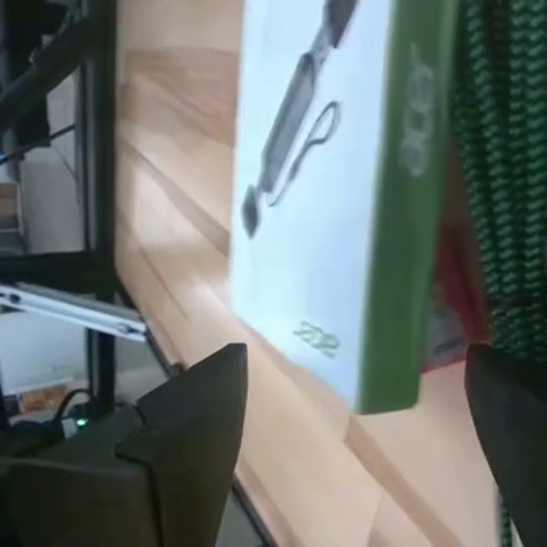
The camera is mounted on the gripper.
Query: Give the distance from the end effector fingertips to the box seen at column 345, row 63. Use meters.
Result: 0.063 m away.
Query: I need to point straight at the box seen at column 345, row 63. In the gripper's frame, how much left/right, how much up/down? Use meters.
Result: Shift 0.004 m to the left and 0.062 m up.
